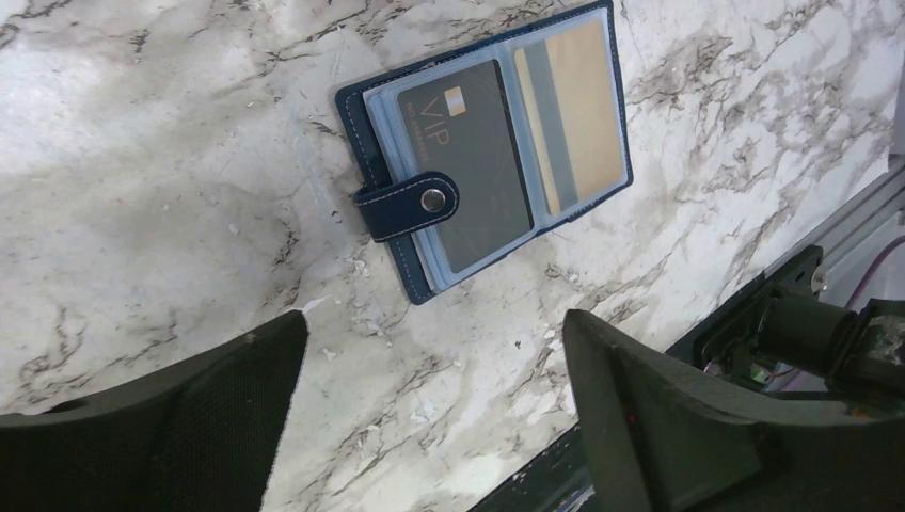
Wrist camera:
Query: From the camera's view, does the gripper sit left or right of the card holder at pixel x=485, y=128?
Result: left
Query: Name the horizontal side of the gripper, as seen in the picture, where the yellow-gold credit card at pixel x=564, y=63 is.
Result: right
